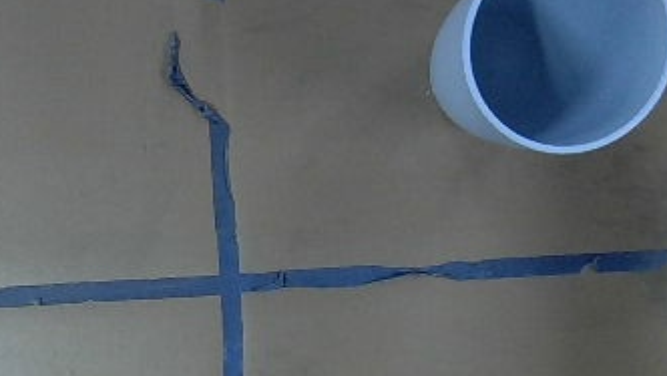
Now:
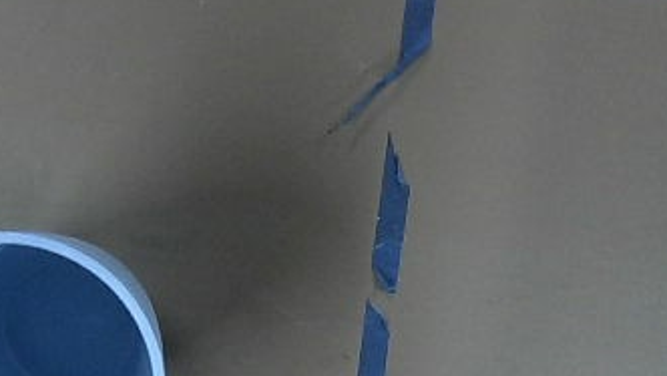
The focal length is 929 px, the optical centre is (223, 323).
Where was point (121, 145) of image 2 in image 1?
out of view
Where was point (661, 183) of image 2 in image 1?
out of view
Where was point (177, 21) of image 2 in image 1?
out of view
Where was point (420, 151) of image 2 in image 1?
out of view
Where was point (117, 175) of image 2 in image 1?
out of view
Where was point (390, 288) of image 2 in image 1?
out of view
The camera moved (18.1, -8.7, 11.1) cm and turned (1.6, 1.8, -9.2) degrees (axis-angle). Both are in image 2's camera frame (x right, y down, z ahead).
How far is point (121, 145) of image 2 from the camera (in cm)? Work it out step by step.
Match in image 1: out of view, so can't triangulate
Estimated depth ≈ 32.4 cm
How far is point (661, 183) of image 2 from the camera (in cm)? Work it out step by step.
Match in image 1: out of view, so can't triangulate
Estimated depth ≈ 32.7 cm
